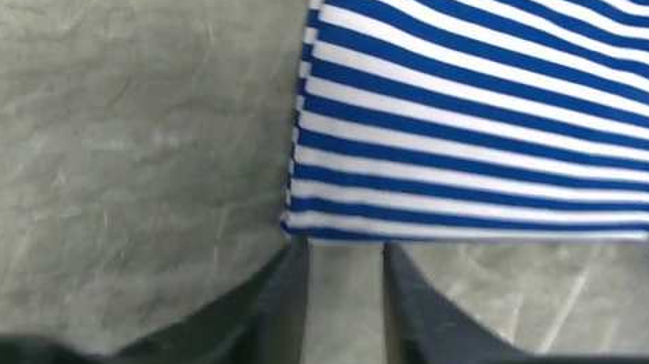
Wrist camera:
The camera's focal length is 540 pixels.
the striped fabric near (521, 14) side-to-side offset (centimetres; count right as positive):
5.8
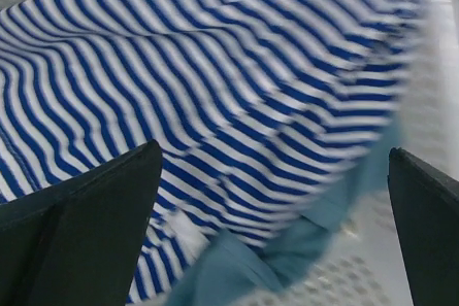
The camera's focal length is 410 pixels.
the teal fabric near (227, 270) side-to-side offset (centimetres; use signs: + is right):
-3.3
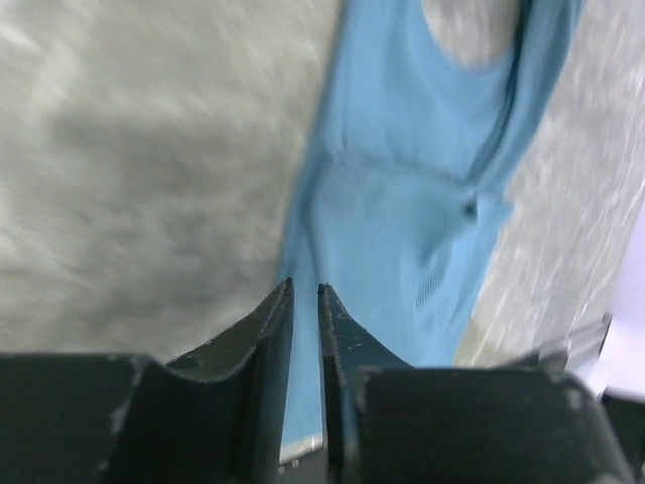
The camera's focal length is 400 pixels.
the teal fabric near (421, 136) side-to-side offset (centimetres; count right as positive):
6.7
